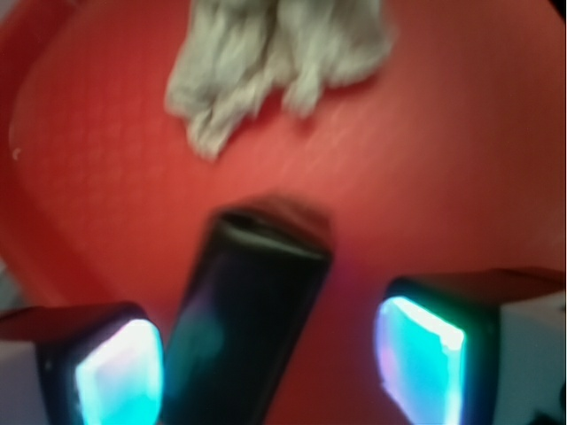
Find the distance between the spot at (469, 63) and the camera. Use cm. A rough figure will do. approximately 9 centimeters
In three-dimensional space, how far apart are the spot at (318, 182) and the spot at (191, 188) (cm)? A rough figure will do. approximately 4 centimeters
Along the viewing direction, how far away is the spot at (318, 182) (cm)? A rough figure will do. approximately 9 centimeters
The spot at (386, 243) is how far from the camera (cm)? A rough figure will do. approximately 9 centimeters
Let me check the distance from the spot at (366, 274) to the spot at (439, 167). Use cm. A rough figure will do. approximately 4 centimeters
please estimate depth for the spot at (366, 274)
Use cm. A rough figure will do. approximately 9 centimeters
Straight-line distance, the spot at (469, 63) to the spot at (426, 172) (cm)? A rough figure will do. approximately 4 centimeters
